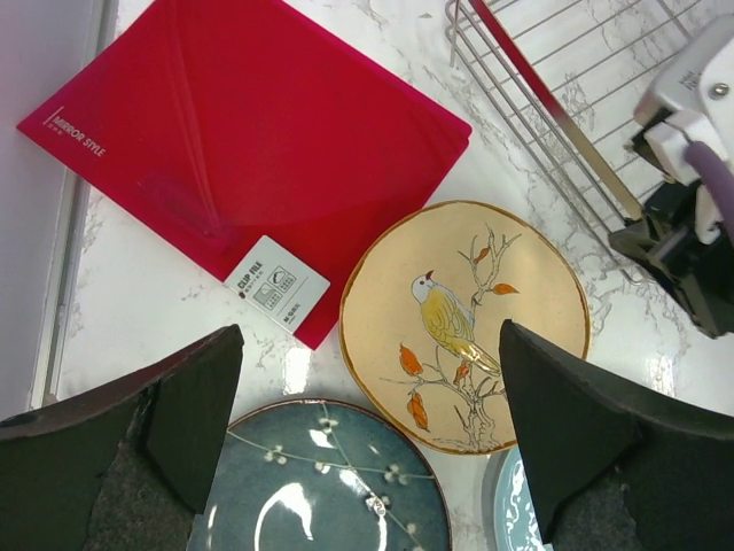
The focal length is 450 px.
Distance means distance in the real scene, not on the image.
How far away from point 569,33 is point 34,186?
1.695 feet

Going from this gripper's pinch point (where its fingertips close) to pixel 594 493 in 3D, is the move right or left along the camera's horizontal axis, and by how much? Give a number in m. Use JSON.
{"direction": "right", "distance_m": 0.044}

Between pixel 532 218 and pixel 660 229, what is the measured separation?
188 mm

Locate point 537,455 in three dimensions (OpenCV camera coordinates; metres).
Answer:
(0.042, 0.045, 0.114)

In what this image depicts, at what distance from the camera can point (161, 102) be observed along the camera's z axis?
0.397 meters

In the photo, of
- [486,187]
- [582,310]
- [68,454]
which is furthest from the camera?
[486,187]

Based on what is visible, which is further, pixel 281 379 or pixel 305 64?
pixel 305 64

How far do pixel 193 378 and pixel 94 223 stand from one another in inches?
13.63

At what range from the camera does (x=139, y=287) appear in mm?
378

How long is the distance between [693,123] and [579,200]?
26.3 cm

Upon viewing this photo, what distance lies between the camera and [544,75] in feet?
1.401

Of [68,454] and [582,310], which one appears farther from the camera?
[582,310]

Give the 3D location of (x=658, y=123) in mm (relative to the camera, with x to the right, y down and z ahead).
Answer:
(108, -58, 168)

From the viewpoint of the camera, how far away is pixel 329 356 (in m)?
0.377

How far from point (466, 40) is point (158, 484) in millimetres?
433

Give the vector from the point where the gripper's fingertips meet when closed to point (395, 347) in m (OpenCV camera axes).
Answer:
(0.019, 0.039, 0.221)

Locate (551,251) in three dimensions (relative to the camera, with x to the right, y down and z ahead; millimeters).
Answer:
(147, -21, 373)

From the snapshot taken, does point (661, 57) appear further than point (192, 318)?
Yes

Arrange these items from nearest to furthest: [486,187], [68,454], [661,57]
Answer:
1. [68,454]
2. [486,187]
3. [661,57]

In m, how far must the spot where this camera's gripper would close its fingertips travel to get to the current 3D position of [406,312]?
0.228

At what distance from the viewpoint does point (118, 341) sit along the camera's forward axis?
14.56 inches

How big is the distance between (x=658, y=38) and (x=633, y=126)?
0.330ft

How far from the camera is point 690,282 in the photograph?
0.210 metres

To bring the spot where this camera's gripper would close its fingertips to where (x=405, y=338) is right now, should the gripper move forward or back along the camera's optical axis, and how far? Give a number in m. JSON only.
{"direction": "forward", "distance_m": 0.223}

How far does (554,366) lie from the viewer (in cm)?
10.4

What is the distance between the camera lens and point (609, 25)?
0.439m

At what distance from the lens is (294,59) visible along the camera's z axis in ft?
1.358
